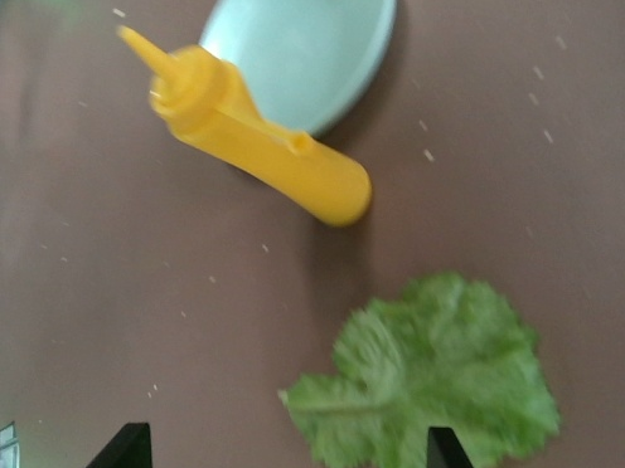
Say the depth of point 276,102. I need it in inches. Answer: It's about 15.8 in away.
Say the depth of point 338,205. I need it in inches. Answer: It's about 12.2 in away.
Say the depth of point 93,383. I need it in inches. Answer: It's about 18.5 in away.
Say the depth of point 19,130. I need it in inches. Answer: It's about 29.3 in away.
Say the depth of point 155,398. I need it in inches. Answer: It's about 16.2 in away.
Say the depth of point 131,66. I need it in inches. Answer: It's about 23.0 in away.
